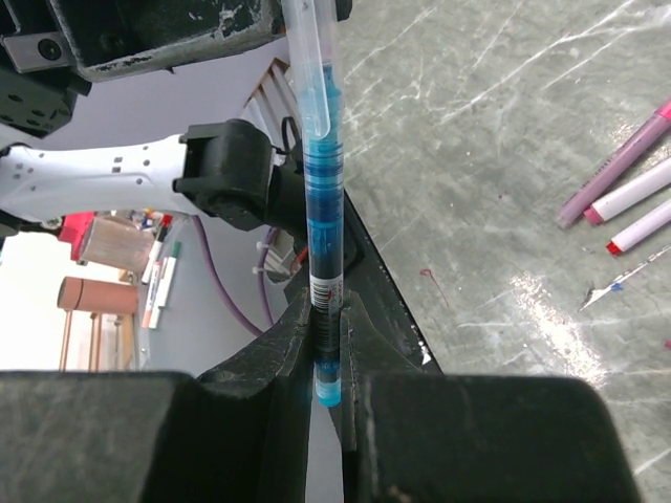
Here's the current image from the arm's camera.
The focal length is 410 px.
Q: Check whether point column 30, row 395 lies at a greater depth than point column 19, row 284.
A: nope
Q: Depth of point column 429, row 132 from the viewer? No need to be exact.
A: approx. 37 centimetres
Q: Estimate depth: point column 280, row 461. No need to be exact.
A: approx. 6 centimetres
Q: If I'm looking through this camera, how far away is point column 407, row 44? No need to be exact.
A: approx. 42 centimetres
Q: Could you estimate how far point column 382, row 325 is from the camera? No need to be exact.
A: approx. 36 centimetres
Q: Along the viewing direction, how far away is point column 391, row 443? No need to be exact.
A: approx. 3 centimetres
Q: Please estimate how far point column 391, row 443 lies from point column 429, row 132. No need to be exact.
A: approx. 37 centimetres
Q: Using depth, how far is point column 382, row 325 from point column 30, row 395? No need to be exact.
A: approx. 33 centimetres
